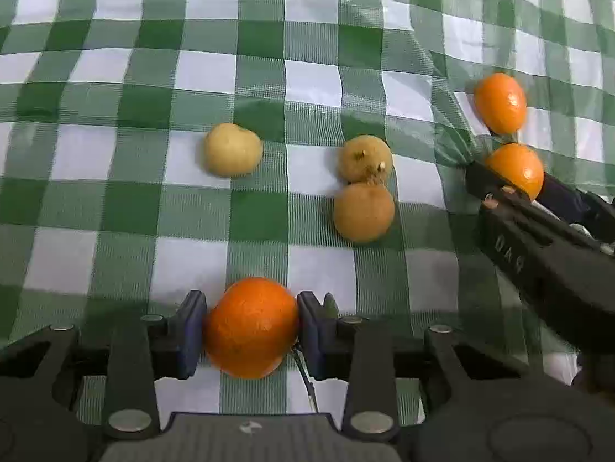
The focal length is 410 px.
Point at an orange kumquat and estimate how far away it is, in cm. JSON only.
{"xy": [251, 327], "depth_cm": 12.5}
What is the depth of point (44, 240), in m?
0.178
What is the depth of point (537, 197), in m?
0.201
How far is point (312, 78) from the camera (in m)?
0.233
